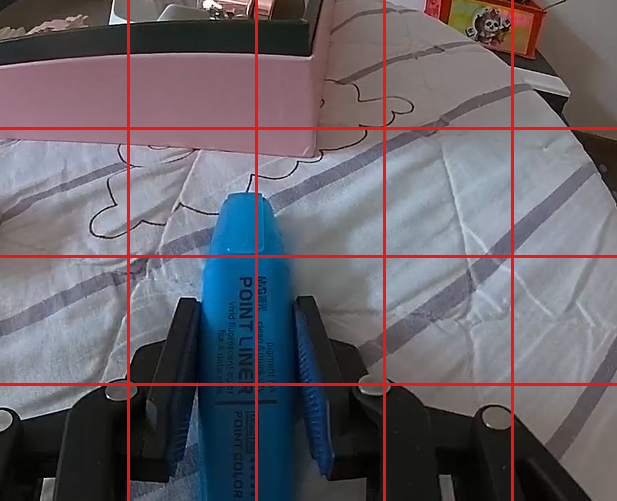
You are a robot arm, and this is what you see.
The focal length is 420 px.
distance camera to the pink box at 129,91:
15.1 cm.
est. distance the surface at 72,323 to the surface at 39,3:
34.3 cm.
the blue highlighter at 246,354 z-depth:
10.2 cm.
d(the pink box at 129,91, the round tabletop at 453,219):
13.8 cm.
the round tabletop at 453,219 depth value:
14.7 cm.
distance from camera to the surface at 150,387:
7.9 cm.
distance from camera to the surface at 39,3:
27.4 cm.
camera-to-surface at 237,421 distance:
9.2 cm.
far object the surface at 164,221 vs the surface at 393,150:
The surface at 393,150.
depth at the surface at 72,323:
11.4 cm.
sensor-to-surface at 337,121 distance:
18.4 cm.
